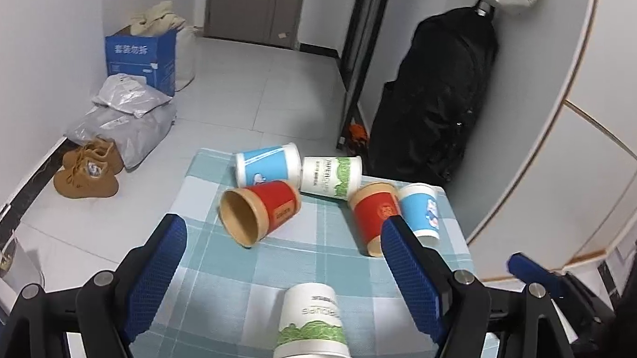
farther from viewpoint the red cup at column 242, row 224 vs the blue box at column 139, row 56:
blue box
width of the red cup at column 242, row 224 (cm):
6
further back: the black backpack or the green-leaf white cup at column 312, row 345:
black backpack
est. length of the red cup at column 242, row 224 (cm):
10
